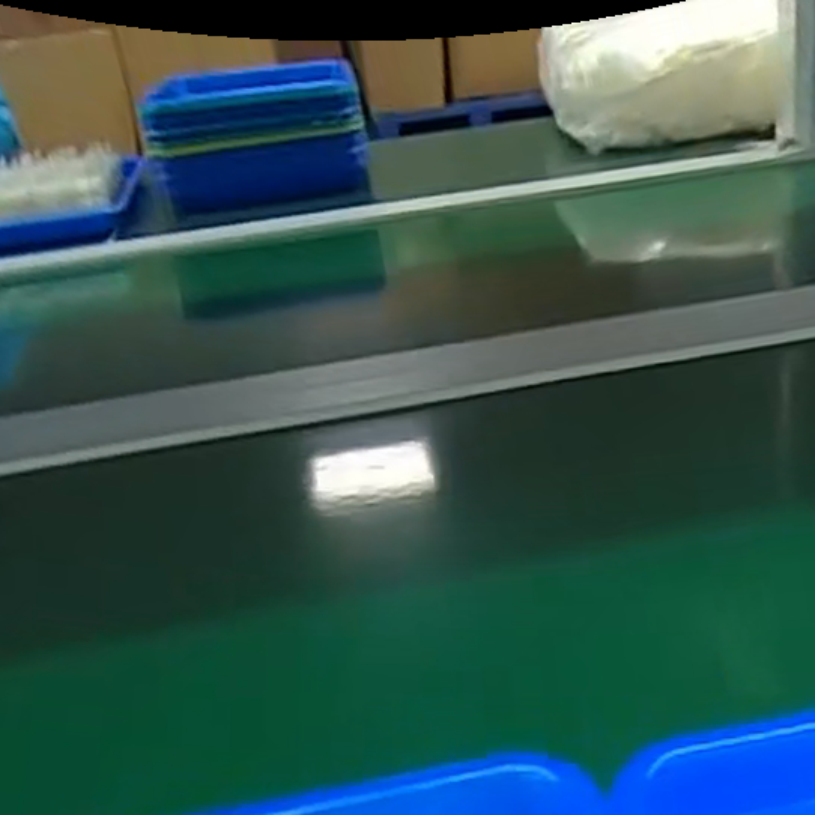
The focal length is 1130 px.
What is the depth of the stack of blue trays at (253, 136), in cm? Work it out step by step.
Endpoints: (145, 150), (366, 125)
Actual size ≈ 28.2 cm
Size in pixels = sqrt((366 - 145)^2 + (150 - 125)^2) = 222 px
Distance from the camera = focal length * actual size / size in pixels = 1130 * 28.2 / 222 = 143.5 cm
